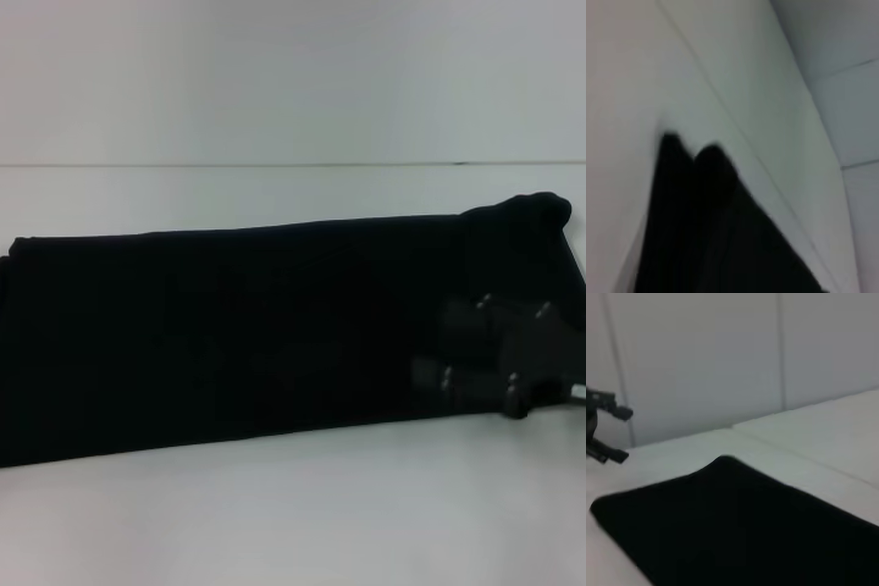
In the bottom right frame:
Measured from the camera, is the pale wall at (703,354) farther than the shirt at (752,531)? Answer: Yes
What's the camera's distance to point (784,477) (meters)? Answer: Approximately 0.570 meters
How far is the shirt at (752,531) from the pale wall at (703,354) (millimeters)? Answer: Approximately 519 millimeters
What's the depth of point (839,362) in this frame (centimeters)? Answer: Approximately 102.3 centimeters
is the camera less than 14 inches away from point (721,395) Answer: No
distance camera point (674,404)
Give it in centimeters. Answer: Approximately 83.7 centimeters
